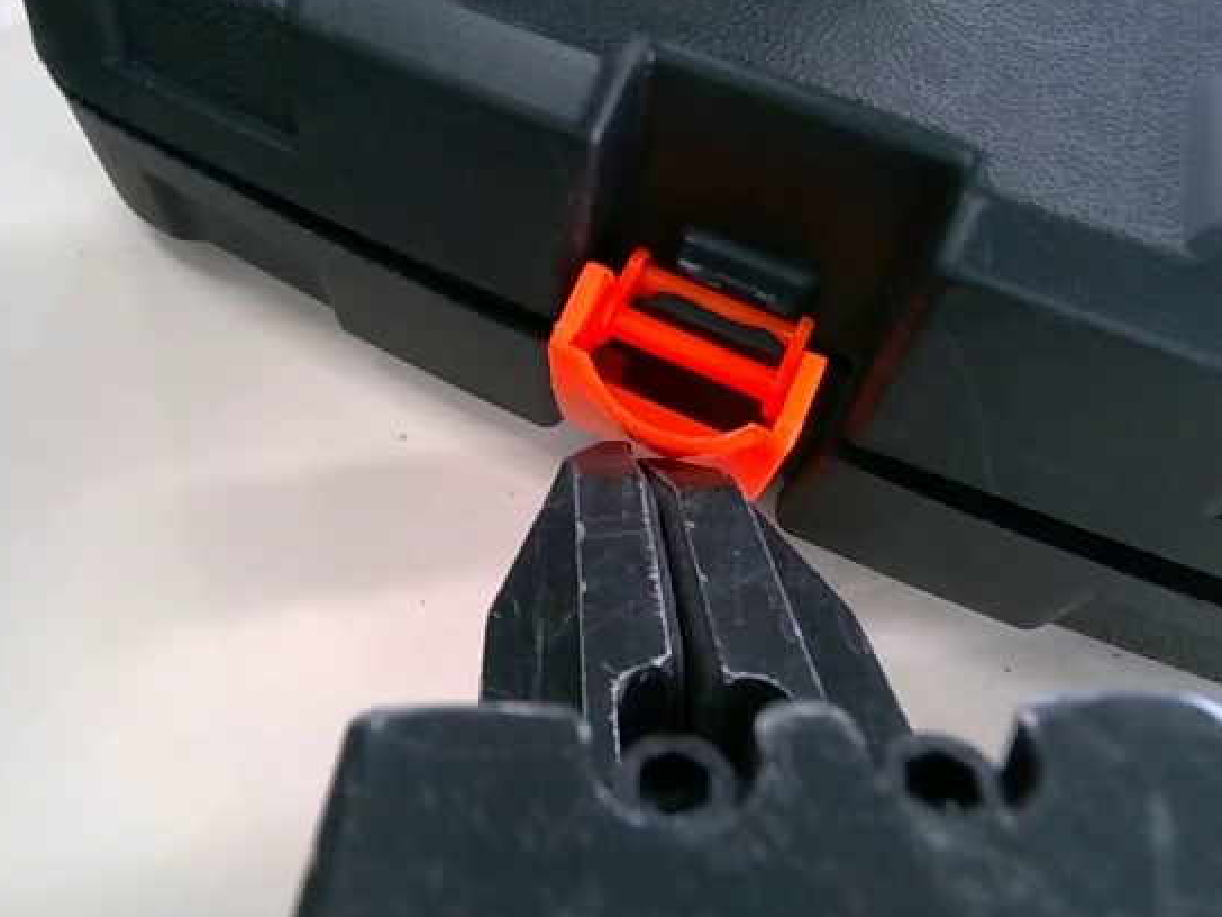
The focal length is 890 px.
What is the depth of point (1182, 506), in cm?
9.5
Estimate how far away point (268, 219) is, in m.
0.131
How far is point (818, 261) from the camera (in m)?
0.100
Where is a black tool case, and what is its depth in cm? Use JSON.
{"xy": [1014, 131], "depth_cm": 9.4}
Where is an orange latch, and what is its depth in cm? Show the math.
Position in the image: (643, 378)
Endpoints: (562, 317), (804, 418)
Apparent size = sqrt((804 - 562)^2 + (418 - 317)^2) = 262 px
Real size: about 2.9 cm
Depth = focal length * real size / apparent size = 890 * 2.9 / 262 = 9.9 cm
